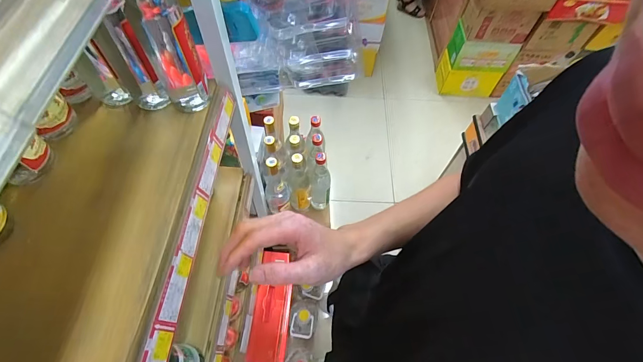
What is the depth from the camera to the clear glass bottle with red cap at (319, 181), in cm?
100.2
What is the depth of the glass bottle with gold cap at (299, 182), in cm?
100.0
